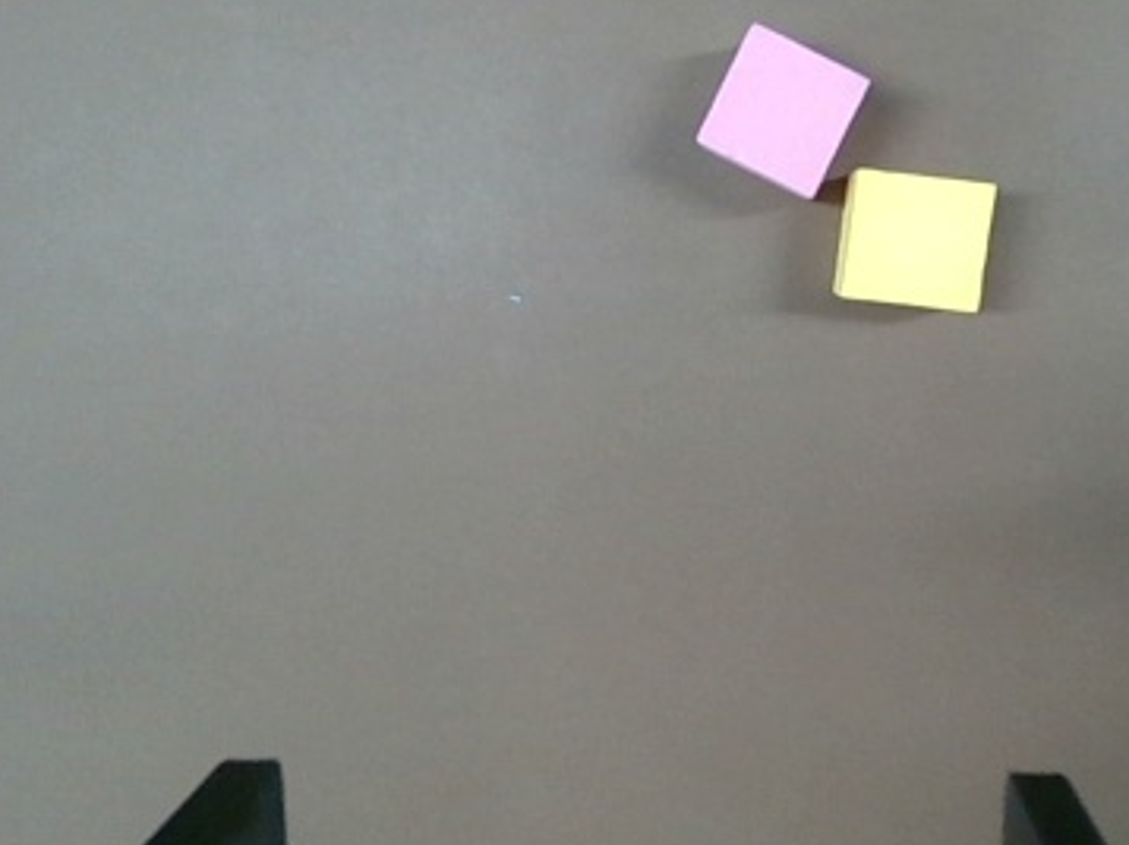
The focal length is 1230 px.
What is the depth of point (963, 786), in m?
0.65
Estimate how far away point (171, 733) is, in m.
0.66
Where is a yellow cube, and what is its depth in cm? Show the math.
Location: (912, 231)
Edge pixels: (843, 231), (984, 249)
Size in the image = sqrt((984 - 843)^2 + (249 - 231)^2) = 142 px
Physical size ≈ 6.5 cm
Depth = focal length * physical size / size in the image = 1230 * 6.5 / 142 = 56.3 cm
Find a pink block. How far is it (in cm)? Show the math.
Location: (786, 105)
Edge pixels: (752, 172), (813, 50)
Size in the image = sqrt((813 - 752)^2 + (172 - 50)^2) = 136 px
Physical size ≈ 6.1 cm
Depth = focal length * physical size / size in the image = 1230 * 6.1 / 136 = 55.2 cm
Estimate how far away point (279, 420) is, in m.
0.64
